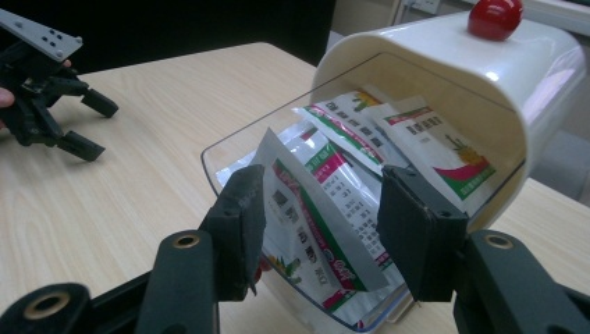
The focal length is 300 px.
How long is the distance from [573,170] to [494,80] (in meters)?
2.102

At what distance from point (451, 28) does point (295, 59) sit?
50.7 centimetres

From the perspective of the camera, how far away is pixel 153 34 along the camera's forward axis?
1.034 metres

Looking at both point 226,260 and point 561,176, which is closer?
point 226,260

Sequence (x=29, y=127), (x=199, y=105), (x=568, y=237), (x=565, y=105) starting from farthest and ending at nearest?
(x=199, y=105) → (x=568, y=237) → (x=29, y=127) → (x=565, y=105)

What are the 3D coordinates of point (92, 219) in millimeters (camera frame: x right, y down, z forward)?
(-196, 51, 291)

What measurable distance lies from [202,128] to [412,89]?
29.5 centimetres

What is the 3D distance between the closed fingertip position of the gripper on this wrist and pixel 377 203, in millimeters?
46

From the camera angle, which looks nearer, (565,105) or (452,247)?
(452,247)

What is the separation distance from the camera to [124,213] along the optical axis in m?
0.300

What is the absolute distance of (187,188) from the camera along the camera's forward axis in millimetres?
336

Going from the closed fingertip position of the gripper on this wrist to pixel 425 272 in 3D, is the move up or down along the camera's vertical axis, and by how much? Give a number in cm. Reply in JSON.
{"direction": "down", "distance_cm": 2.0}

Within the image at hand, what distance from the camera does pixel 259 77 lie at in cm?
56.4

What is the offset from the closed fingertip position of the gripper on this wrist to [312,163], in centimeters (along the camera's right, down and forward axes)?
(0.0, -0.8, 4.1)

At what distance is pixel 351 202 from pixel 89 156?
32.4 centimetres

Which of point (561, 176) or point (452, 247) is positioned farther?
point (561, 176)

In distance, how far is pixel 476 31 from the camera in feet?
0.548

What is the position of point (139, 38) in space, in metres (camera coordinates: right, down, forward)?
(-0.518, -0.431, 1.006)

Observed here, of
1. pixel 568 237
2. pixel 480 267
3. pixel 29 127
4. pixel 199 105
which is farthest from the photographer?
pixel 199 105

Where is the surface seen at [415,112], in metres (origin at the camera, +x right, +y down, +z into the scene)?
(0.081, -0.037, 0.202)

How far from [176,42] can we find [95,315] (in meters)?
1.221

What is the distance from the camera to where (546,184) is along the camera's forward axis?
60.27 inches

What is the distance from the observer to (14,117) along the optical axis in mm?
297

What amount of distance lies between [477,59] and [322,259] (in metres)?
0.118

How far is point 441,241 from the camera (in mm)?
73

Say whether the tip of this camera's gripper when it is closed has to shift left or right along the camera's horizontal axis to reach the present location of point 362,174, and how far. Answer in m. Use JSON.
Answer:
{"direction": "right", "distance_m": 0.027}

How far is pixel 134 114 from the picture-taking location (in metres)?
0.428
